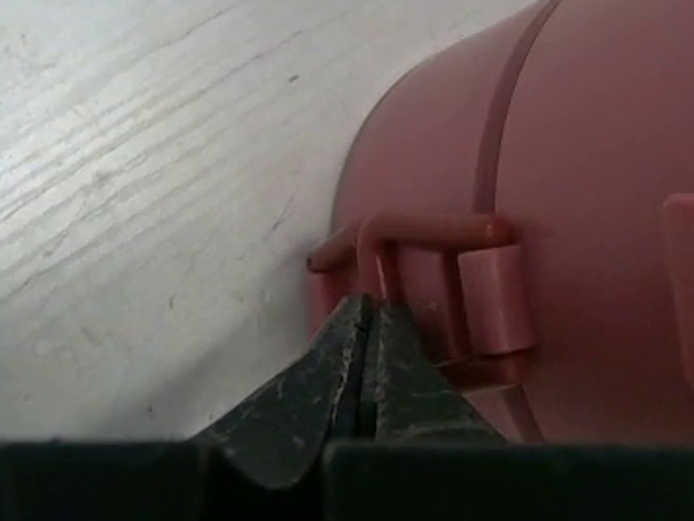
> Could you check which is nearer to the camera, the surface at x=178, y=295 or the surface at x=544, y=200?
The surface at x=544, y=200.
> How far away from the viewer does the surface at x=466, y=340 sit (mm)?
134 millimetres.
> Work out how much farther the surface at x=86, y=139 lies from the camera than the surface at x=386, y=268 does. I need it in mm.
30 millimetres.
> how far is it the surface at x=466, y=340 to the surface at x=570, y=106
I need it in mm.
44 millimetres.
